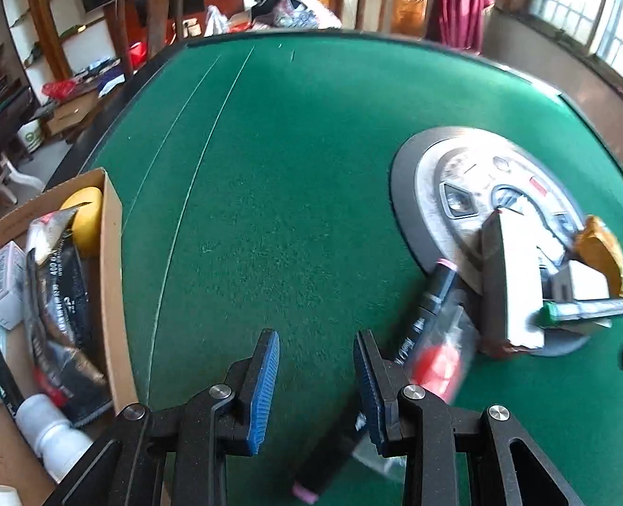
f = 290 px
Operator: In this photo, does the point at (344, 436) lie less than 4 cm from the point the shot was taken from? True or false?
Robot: False.
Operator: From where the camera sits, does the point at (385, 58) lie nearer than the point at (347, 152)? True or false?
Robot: False.
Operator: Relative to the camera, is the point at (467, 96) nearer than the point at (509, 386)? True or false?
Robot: False.
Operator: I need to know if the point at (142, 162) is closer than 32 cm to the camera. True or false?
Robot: True.
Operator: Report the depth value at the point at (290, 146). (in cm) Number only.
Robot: 22.6
